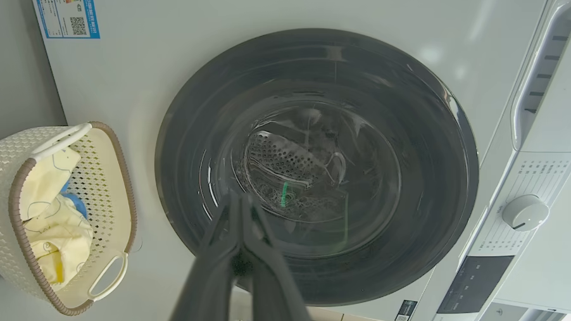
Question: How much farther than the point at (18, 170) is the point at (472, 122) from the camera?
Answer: Around 136 mm deeper.

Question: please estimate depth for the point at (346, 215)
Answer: Approximately 550 mm.

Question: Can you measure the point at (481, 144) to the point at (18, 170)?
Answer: roughly 583 mm

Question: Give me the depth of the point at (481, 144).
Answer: I'd estimate 458 mm.

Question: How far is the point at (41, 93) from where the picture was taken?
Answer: Looks like 489 mm.

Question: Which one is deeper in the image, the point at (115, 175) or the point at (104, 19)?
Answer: The point at (115, 175).

